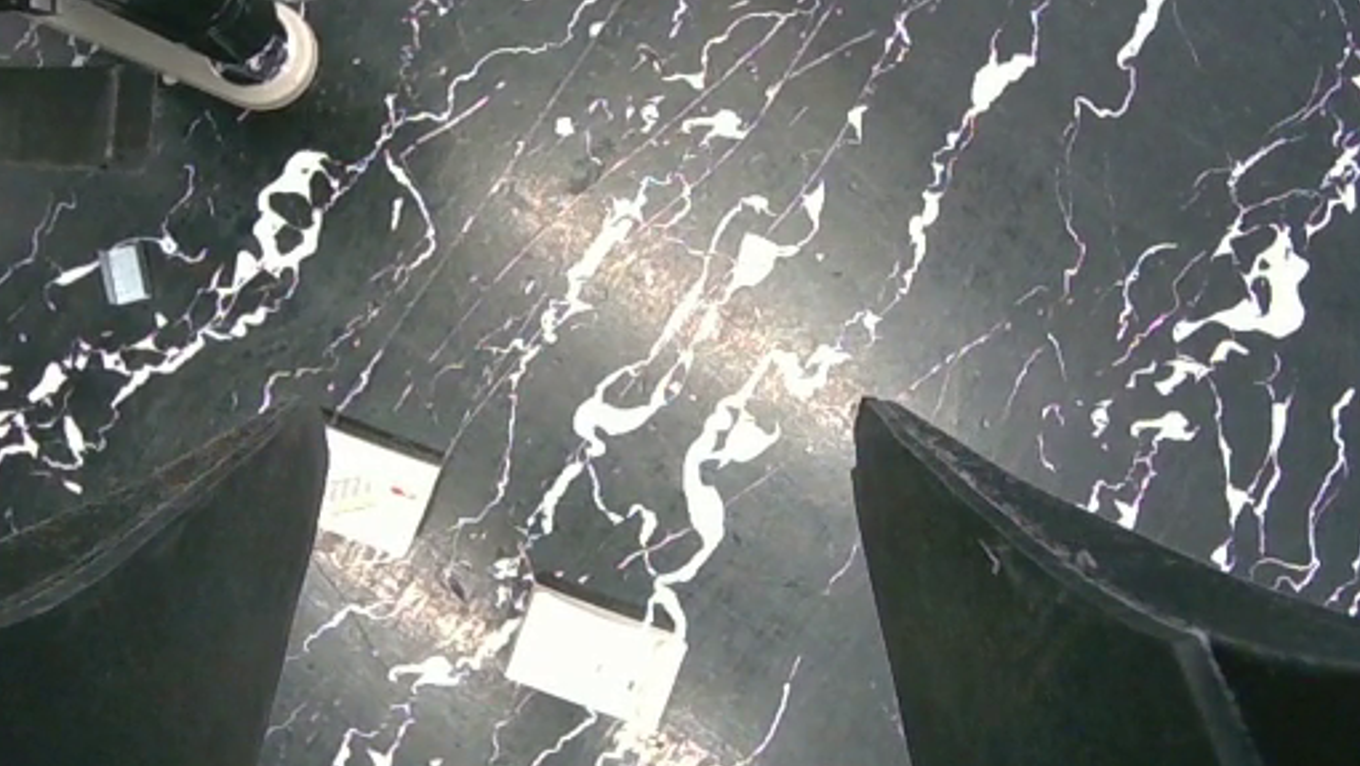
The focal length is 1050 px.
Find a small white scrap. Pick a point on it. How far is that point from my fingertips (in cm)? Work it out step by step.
Where the fingertips would meet: pixel (585, 427), depth: about 14.9 cm
Small white scrap: pixel (580, 652), depth: about 34.1 cm
Ahead = object depth - fingertip depth = 34.1 - 14.9 = 19.2 cm
Right of the fingertips: about -0.4 cm
Down from the fingertips: about 9.9 cm
Distance = sqrt(ahead^2 + right^2 + down^2) = sqrt(19.2^2 + (-0.4)^2 + 9.9^2) = 21.6 cm
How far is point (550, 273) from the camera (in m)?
0.36
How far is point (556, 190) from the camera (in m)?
0.36
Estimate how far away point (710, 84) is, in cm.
36.8
